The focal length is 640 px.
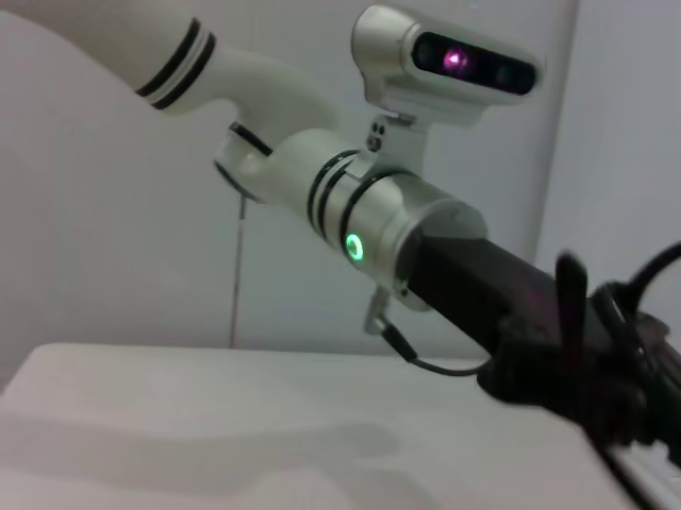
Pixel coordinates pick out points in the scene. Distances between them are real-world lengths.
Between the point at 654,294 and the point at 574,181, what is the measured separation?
0.17m

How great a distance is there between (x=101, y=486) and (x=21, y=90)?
415 mm

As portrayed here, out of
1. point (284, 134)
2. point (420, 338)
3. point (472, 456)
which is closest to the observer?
point (284, 134)

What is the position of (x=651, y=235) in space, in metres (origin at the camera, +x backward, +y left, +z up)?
(-0.587, -0.274, 0.019)

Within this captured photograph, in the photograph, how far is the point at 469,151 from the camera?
758mm

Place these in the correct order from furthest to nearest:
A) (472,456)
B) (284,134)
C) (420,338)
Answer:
(420,338) → (472,456) → (284,134)

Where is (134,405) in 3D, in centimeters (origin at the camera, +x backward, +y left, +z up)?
(-60.0, 19.7, -13.8)

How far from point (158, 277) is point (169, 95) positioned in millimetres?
414

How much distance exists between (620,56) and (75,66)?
0.55m

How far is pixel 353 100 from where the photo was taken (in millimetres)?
721

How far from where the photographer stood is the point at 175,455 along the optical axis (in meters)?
0.53

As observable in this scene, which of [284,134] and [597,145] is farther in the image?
[597,145]

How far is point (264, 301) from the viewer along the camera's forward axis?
0.76 meters

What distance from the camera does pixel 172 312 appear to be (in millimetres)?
749

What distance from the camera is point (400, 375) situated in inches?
29.63

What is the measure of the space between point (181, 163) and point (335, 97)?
0.18 meters

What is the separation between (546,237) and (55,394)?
0.56 metres

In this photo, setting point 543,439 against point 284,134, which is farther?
point 543,439

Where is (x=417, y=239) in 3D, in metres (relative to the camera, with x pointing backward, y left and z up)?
(-0.315, -0.034, 0.008)

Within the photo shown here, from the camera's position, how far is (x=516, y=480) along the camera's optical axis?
55.5cm

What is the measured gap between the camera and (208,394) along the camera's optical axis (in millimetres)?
640

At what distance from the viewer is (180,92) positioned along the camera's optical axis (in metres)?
0.36
